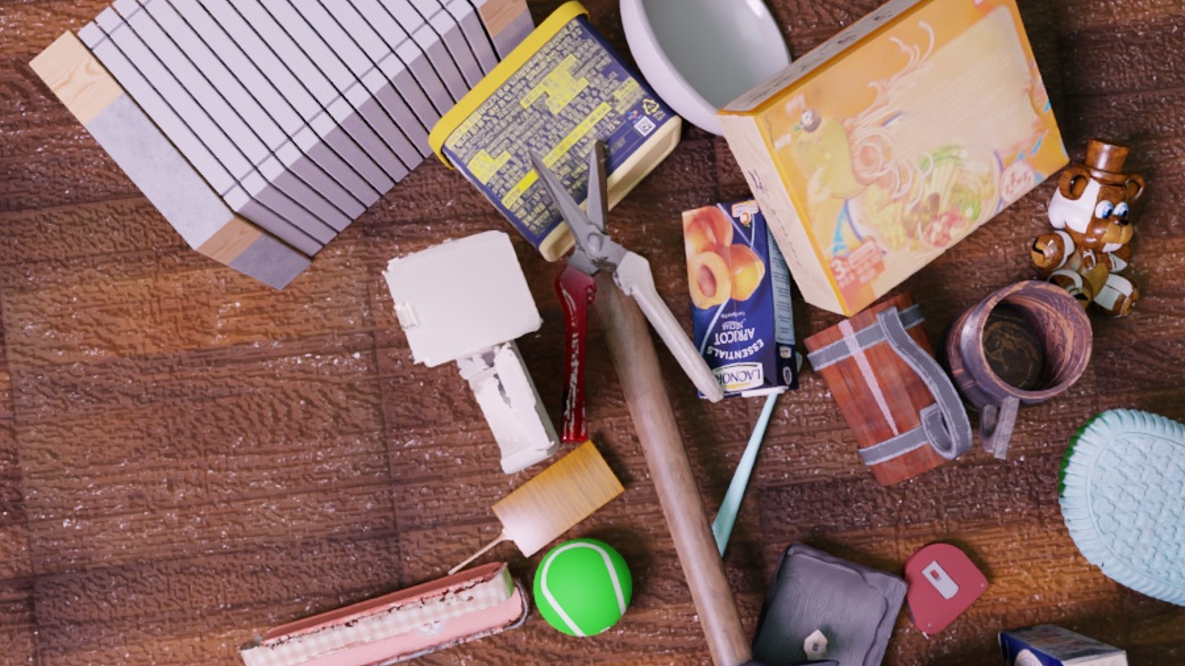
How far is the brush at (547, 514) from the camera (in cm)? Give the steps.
Opposite edges: (448, 572), (607, 462)
Real size across the line of sight ≈ 13.3 cm
Size in the image = √((607 − 448)² + (572 − 462)²) = 193 px
Focal length ≈ 1210 px
Distance = focal length × real size / size in the image = 1210 × 13.3 / 193 = 83.4 cm
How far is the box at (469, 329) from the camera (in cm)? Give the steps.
Opposite edges: (439, 243), (527, 468)
Real size across the line of sight ≈ 15.0 cm
Size in the image = √((527 − 439)² + (468 − 243)²) = 242 px
Distance = focal length × real size / size in the image = 1210 × 15.0 / 242 = 75.0 cm
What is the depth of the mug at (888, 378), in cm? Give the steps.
Opposite edges: (855, 315), (926, 471)
Real size across the line of sight ≈ 11.3 cm
Size in the image = √((926 − 855)² + (471 − 315)²) = 171 px
Distance = focal length × real size / size in the image = 1210 × 11.3 / 171 = 80.0 cm
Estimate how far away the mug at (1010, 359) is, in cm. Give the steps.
Opposite edges: (1086, 314), (979, 432)
Real size across the line of sight ≈ 10.5 cm
Size in the image = √((1086 − 979)² + (432 − 314)²) = 159 px
Distance = focal length × real size / size in the image = 1210 × 10.5 / 159 = 79.9 cm
